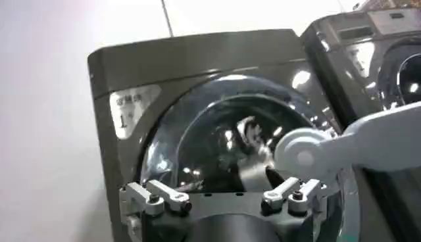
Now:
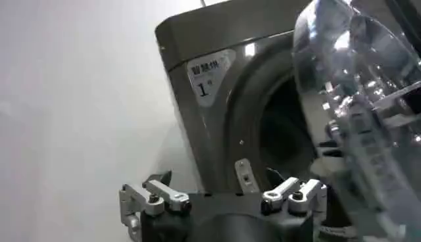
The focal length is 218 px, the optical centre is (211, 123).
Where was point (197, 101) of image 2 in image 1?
[116, 132]
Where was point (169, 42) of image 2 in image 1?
[98, 71]
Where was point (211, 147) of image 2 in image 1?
[121, 180]
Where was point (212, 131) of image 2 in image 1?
[125, 164]
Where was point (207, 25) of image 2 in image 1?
[138, 60]
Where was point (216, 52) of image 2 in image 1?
[141, 86]
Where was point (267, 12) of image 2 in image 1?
[198, 54]
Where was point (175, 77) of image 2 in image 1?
[99, 106]
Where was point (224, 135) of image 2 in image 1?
[136, 168]
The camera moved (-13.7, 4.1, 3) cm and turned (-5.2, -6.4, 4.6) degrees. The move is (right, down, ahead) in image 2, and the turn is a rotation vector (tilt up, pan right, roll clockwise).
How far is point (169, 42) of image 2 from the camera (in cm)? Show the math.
In image 1: (98, 71)
Lens distortion: small
Without the rotation = (98, 71) rotated by (5.2, 6.4, -4.6) degrees = (121, 61)
Shift in x = 121 - 169 = -48 px
Pixels from centre = 121 - 211 = -90 px
Depth = (focal length * move right - pixels from centre * move ahead) / shift = (218 * (-13.7) - (-90) * 3) / (-48) = (-2986.6 - (-270)) / (-48) = -2716.6 / (-48) = 56.6 cm
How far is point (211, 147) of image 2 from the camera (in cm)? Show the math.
In image 1: (121, 180)
Lens distortion: small
Without the rotation = (121, 180) rotated by (5.2, 6.4, -4.6) degrees = (154, 163)
Shift in x = 154 - 211 = -57 px
Pixels from centre = 154 - 211 = -57 px
Depth = (focal length * move right - pixels from centre * move ahead) / shift = (218 * (-13.7) - (-57) * 3) / (-57) = (-2986.6 - (-171)) / (-57) = -2815.6 / (-57) = 49.4 cm
